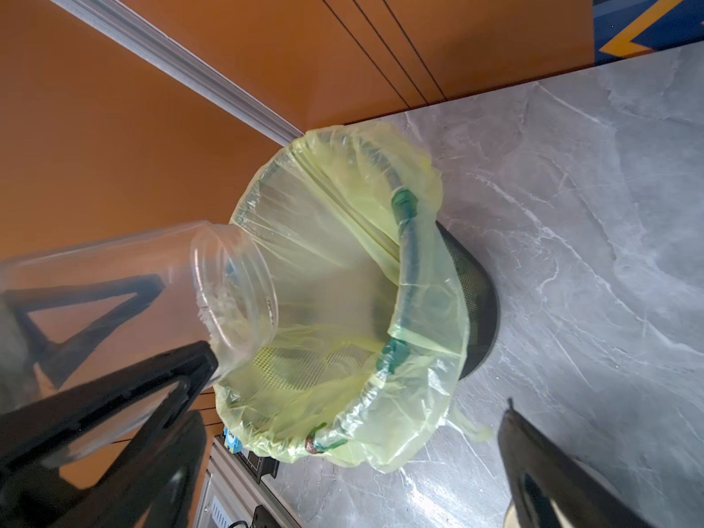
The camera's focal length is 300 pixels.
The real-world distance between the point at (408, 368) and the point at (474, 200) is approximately 33 cm.
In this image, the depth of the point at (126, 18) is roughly 50 cm.
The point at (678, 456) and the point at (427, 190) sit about 32 cm from each other.
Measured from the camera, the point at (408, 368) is 17 cm away.
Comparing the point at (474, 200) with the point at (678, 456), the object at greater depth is the point at (474, 200).
